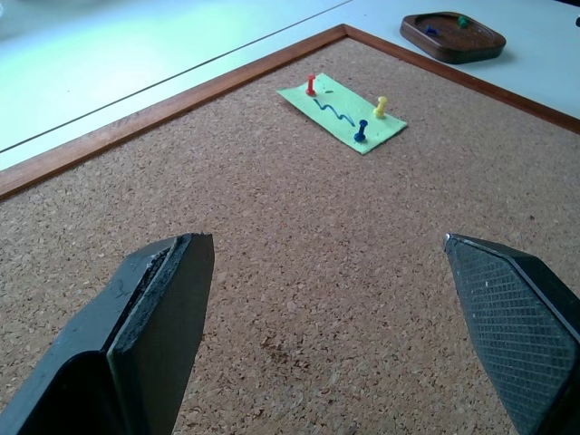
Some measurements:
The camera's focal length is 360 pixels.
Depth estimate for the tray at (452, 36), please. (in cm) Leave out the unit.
36.1
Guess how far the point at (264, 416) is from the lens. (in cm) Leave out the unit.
12.4
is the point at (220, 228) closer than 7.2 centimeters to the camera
No
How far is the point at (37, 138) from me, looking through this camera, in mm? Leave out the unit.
228
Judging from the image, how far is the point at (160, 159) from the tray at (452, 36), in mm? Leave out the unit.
325
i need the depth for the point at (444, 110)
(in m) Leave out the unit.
0.268
